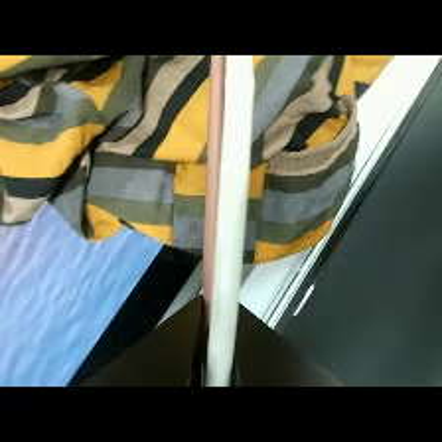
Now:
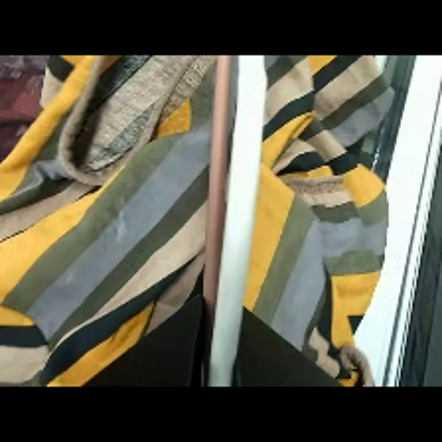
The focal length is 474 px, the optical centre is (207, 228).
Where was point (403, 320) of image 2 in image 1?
[404, 103]
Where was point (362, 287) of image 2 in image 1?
[372, 60]
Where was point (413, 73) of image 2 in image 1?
out of view
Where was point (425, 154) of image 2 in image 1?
out of view
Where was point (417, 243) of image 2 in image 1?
out of view
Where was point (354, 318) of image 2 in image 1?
[358, 85]
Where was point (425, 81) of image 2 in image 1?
out of view
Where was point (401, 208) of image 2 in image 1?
out of view
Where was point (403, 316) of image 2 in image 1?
[405, 99]
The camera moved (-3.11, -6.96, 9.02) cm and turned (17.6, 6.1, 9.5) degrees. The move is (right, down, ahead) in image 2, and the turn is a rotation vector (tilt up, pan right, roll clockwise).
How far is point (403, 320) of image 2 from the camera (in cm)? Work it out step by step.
Match in image 1: (404, 103)
Lens distortion: small
Corrected for the turn = (404, 103) rotated by (-17.6, -6.1, -9.5) degrees = (331, 228)
Disparity in y = 228 − 320 = -92 px
Pixels from centre = 228 − 228 = 0 px
Depth = (focal length × move down − pixels from centre × move ahead) ÷ disparity = (474 × (-6.96) − 0 × 9.02) ÷ (-92) = (-3299.04 − 0) ÷ (-92) = -3299.04 ÷ (-92) = 35.9 cm
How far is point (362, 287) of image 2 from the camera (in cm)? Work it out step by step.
Match in image 1: (372, 60)
Lens distortion: small
Corrected for the turn = (372, 60) rotated by (-17.6, -6.1, -9.5) degrees = (293, 196)
Disparity in y = 196 − 287 = -91 px
Pixels from centre = 196 − 228 = -32 px
Depth = (focal length × move down − pixels from centre × move ahead) ÷ disparity = (474 × (-6.96) − (-32) × 9.02) ÷ (-91) = (-3299.04 − (-288.64)) ÷ (-91) = -3010.4 ÷ (-91) = 33.1 cm
